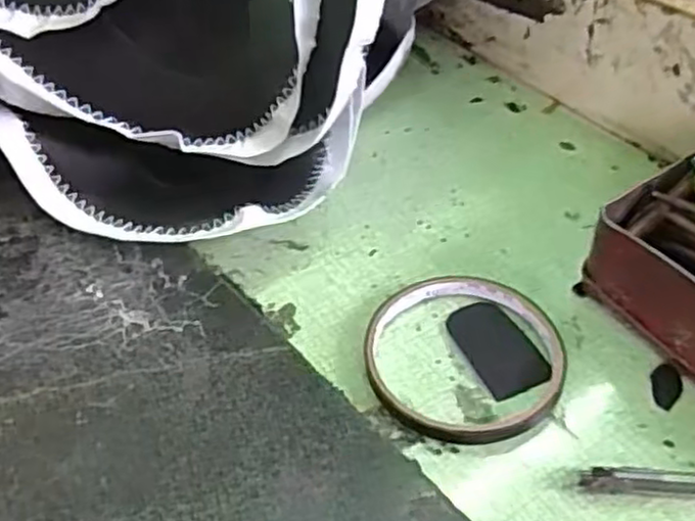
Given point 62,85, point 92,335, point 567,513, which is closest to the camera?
point 567,513

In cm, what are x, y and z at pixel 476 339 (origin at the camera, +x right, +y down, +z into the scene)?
(5.8, 3.5, 32.9)

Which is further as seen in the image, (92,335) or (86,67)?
(86,67)

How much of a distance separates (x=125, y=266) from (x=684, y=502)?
0.827 feet

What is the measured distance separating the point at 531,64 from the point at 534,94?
0.02 meters

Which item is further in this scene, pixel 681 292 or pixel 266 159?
pixel 266 159

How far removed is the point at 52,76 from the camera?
13.89 inches

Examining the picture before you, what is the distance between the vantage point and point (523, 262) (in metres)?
0.36

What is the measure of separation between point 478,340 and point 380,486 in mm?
97

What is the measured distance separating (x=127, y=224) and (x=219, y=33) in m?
0.11

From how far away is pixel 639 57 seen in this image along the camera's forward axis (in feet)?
1.27

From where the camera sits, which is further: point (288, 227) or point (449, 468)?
point (288, 227)

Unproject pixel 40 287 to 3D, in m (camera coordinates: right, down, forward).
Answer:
(-0.144, 0.013, 0.335)

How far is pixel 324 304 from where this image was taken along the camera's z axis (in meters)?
0.35

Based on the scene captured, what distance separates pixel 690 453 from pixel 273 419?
15.9 cm

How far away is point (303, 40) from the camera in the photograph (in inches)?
13.49

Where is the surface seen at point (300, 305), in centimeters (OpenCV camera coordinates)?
(-2.2, 2.2, 35.0)

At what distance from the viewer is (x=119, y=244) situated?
0.35 meters

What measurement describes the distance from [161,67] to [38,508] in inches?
8.47

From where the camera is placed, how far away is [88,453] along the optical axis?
0.27 metres

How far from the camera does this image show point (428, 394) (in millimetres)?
310

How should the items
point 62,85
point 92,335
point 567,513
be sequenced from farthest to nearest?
point 62,85 → point 92,335 → point 567,513

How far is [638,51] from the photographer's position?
1.262ft
